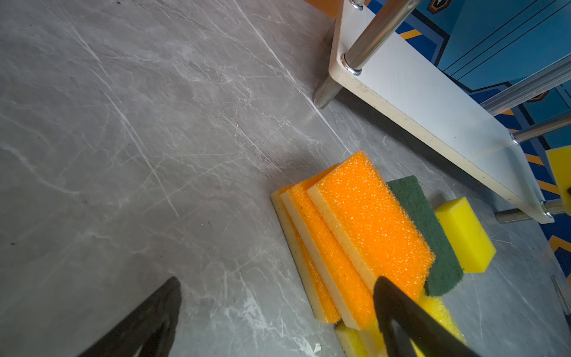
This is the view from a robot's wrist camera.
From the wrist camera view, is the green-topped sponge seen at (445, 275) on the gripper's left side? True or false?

false

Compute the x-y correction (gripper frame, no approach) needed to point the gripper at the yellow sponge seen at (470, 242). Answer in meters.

You'd move 0.274m right and 0.118m down.

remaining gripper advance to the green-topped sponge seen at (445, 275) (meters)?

0.073m.

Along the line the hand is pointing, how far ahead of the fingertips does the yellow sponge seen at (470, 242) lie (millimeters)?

Approx. 148mm.

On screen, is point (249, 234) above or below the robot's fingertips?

Point (249, 234) appears above the robot's fingertips in the picture.

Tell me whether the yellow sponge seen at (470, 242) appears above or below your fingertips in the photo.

In the photo, the yellow sponge seen at (470, 242) is above the fingertips.

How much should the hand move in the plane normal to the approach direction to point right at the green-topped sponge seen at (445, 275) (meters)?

Shift 0.169m right and 0.086m down.

